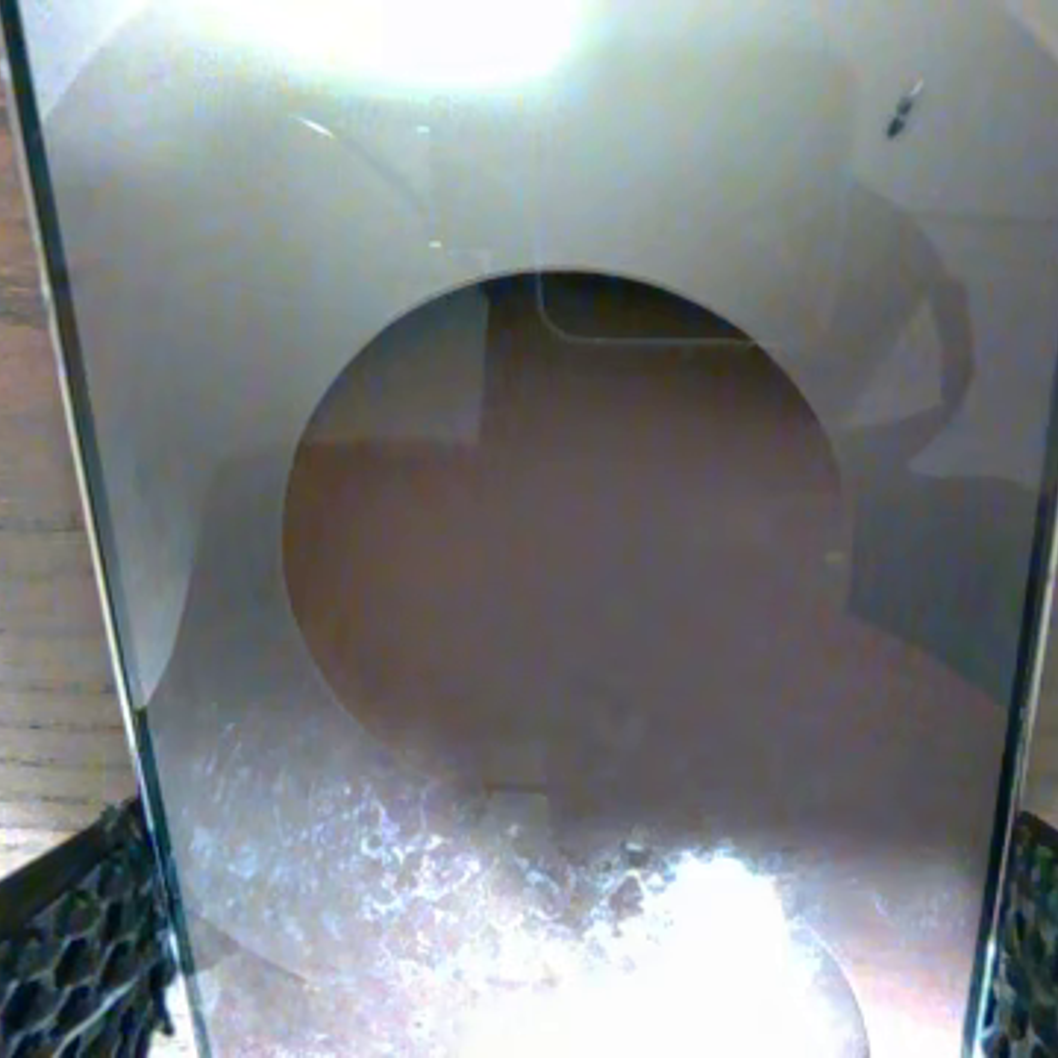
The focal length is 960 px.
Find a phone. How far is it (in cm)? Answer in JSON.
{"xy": [574, 292], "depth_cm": 7.6}
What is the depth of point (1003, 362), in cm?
7.9
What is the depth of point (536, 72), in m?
0.071
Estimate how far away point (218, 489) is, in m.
0.081
